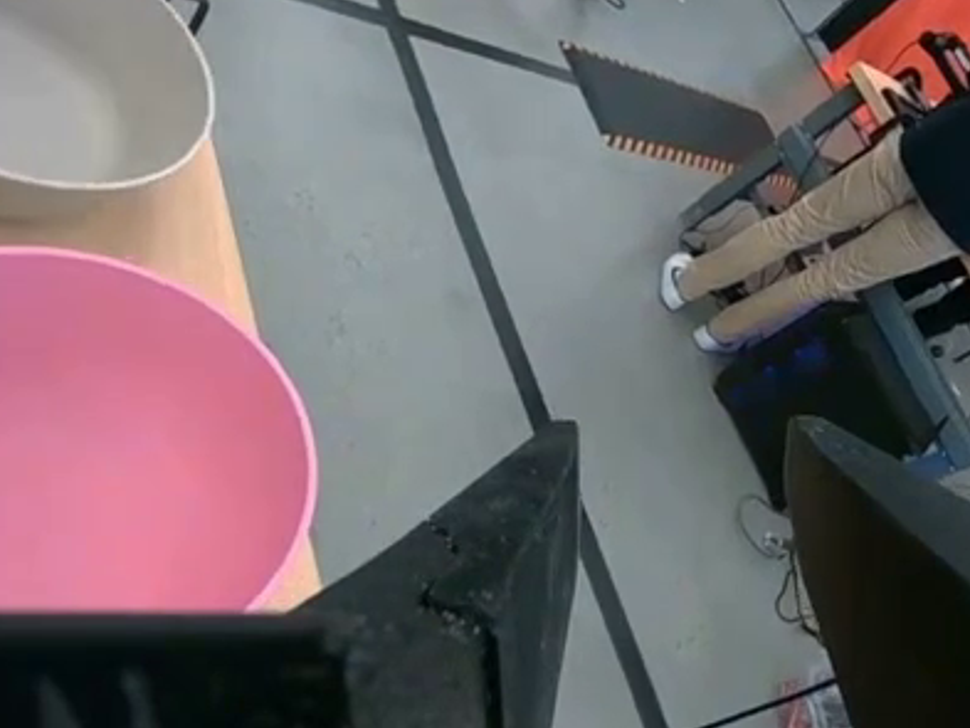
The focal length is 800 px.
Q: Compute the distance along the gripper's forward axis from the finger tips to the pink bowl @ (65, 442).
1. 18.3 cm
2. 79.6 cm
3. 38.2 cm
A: 1
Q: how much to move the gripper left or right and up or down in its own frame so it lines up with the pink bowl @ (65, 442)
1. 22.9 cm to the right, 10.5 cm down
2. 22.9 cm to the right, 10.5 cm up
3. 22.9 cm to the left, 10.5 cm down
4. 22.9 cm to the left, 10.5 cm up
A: 3
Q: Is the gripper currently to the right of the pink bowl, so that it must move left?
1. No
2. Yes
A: 2
